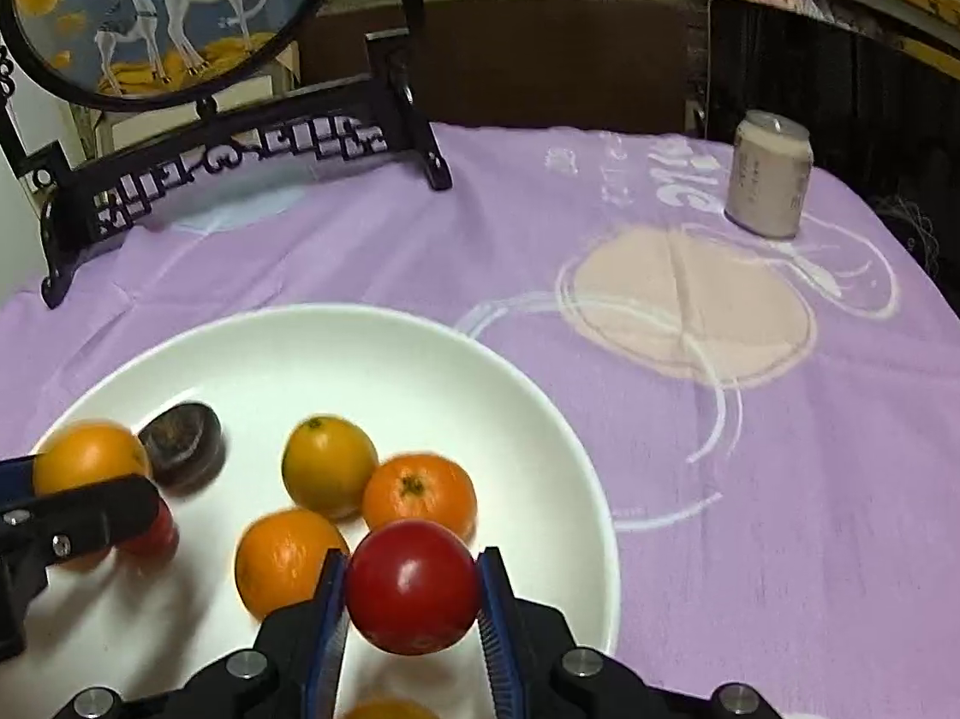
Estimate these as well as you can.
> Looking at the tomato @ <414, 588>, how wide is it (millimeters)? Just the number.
28
